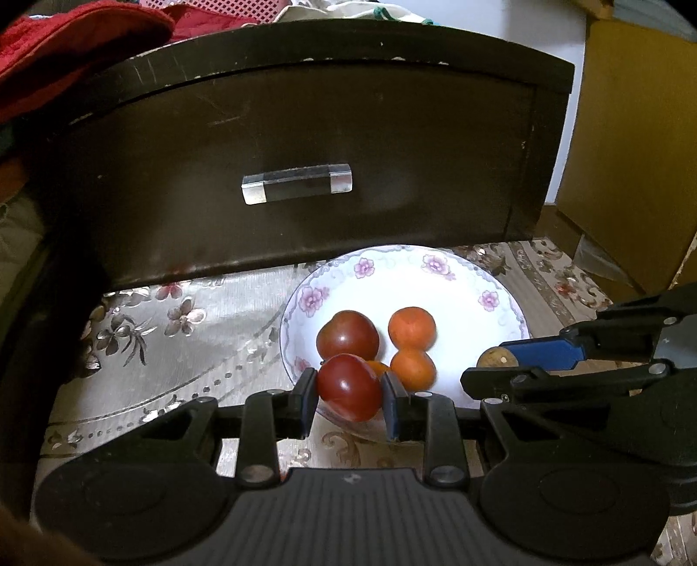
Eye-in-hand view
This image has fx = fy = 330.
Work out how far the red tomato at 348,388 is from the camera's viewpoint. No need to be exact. 140mm
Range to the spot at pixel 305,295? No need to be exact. 257mm
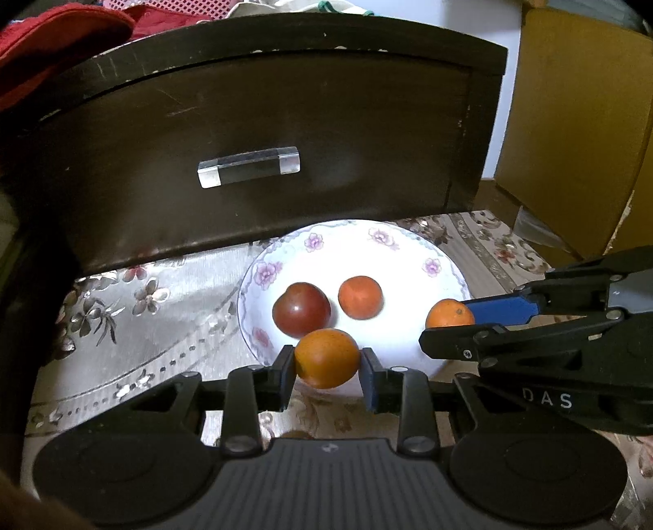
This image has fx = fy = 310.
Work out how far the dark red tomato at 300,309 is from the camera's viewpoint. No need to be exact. 211mm
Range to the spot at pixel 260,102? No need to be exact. 221mm
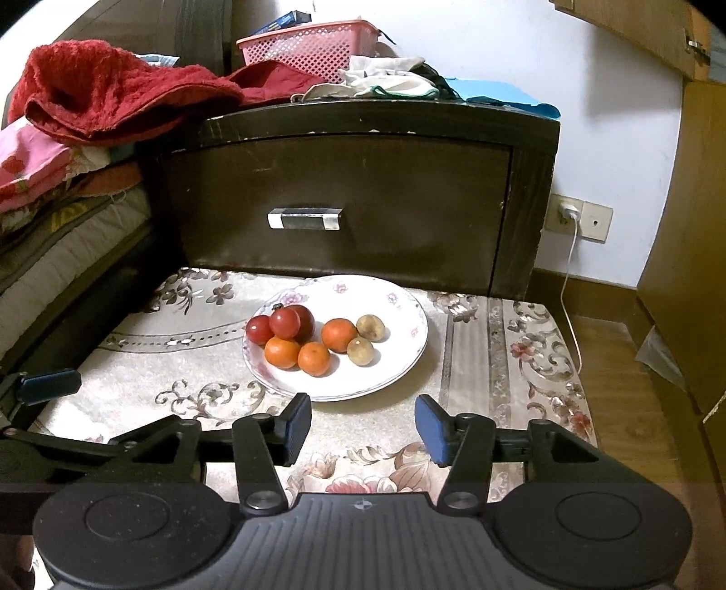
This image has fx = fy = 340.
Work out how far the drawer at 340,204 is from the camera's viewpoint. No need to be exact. 372mm
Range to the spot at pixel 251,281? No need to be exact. 448mm
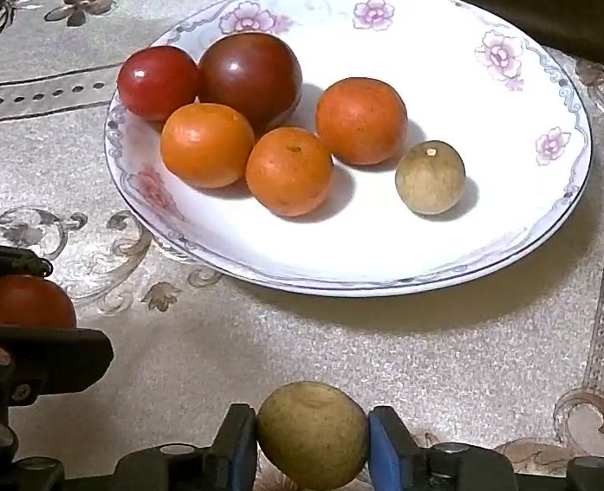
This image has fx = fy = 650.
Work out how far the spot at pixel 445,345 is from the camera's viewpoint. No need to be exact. 205mm
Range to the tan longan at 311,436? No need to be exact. 131mm
